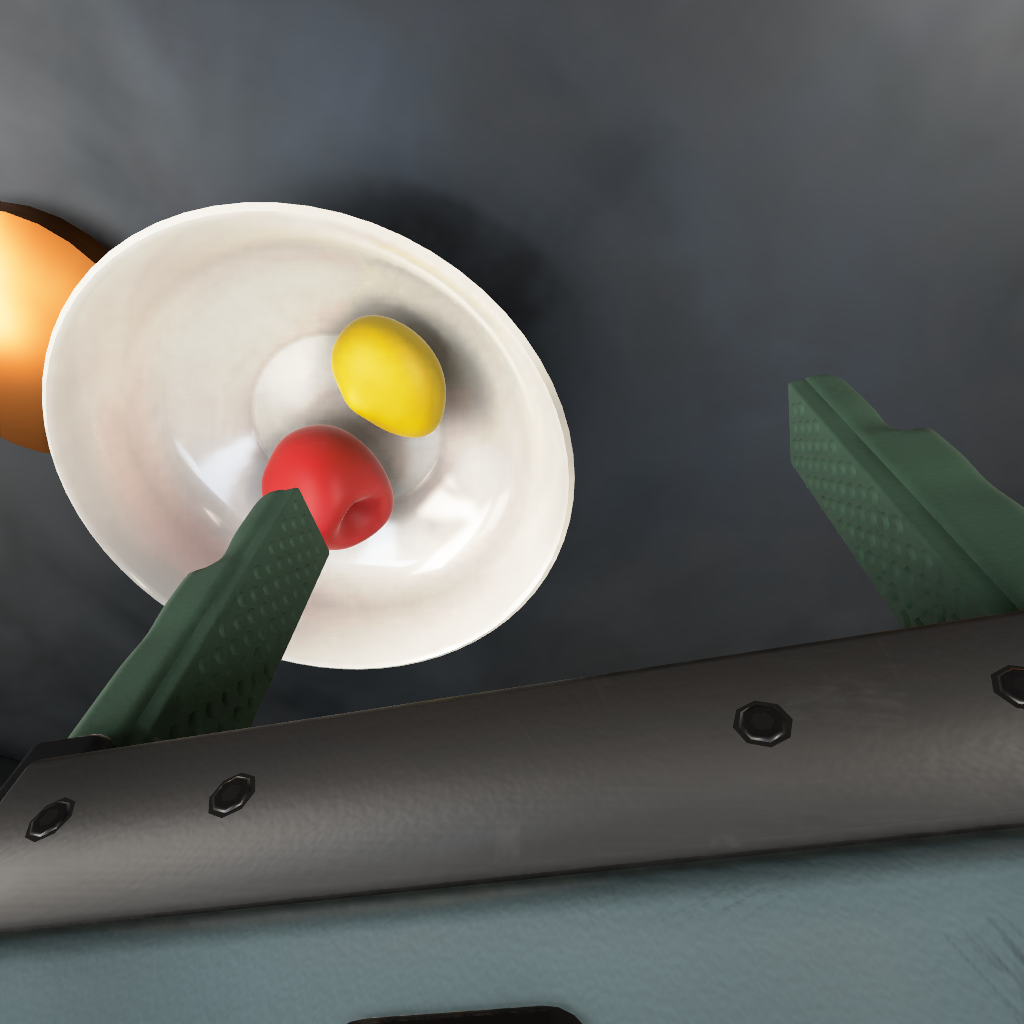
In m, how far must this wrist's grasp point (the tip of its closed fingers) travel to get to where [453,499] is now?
0.12

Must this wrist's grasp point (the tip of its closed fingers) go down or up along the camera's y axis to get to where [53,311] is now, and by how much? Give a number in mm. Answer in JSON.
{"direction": "up", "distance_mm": 59}

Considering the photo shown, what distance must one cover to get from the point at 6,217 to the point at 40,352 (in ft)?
0.14

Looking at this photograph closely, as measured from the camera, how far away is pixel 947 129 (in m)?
0.20

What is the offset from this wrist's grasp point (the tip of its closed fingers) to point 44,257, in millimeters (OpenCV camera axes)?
(-159, -75, 64)

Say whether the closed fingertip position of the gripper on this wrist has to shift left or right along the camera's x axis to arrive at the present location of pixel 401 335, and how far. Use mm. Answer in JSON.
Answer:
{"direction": "left", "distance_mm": 42}

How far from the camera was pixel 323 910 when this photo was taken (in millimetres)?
52

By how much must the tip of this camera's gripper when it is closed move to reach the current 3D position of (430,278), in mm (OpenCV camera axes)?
(-31, -63, 51)

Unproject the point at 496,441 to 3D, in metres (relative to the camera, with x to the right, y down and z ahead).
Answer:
(-0.006, -0.026, 0.247)

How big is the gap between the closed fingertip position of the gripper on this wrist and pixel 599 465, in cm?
12.0

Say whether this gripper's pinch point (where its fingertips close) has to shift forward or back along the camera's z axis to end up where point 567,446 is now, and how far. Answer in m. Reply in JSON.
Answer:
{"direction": "forward", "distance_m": 0.053}

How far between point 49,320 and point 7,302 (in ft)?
0.04

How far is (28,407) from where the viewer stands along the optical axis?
0.24 m

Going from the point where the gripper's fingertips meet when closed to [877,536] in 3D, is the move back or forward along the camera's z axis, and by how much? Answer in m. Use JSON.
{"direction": "back", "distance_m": 0.049}

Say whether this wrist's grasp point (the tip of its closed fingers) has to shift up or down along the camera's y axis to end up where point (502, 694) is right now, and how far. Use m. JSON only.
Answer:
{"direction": "down", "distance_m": 0.027}

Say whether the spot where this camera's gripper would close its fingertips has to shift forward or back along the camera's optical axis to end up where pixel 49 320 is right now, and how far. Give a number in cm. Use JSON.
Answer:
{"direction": "forward", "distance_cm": 7.0}

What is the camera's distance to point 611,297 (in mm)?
232

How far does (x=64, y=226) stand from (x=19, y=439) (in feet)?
0.28

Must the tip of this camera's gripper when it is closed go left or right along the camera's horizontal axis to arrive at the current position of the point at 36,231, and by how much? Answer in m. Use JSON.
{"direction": "left", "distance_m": 0.160}

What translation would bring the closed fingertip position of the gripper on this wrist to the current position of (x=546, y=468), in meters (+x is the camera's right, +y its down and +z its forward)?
(0.006, -0.006, 0.074)
